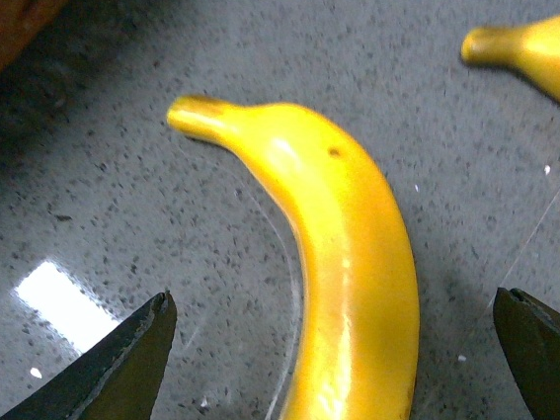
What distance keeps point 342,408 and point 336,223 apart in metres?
0.054

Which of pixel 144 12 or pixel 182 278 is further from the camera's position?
pixel 144 12

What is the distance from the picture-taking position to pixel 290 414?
11.2cm

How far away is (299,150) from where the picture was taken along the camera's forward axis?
13.8 cm

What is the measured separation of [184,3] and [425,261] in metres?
0.166

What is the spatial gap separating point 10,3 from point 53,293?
0.102 meters

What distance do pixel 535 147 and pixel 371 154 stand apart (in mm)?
79

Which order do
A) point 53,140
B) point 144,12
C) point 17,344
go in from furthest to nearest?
1. point 144,12
2. point 53,140
3. point 17,344

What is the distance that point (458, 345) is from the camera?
15.0 centimetres

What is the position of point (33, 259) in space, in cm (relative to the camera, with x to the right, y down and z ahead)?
(-9.4, 1.9, 15.1)

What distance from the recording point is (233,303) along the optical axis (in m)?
0.151

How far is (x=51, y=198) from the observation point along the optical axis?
15.9 centimetres

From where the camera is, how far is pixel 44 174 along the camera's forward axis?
162mm

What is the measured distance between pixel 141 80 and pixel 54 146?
4.7cm

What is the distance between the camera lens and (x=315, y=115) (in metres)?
0.149

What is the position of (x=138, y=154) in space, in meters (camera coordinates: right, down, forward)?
(-0.059, -0.023, 0.167)

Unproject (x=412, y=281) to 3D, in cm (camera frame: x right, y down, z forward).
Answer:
(4.2, 2.2, 12.2)

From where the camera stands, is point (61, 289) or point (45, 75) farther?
point (45, 75)

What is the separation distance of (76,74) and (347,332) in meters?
0.160

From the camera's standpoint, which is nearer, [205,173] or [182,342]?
[182,342]

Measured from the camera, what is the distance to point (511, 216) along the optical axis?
16.7 centimetres

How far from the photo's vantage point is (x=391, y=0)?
0.663ft

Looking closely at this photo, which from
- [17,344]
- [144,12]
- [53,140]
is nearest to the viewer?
[17,344]
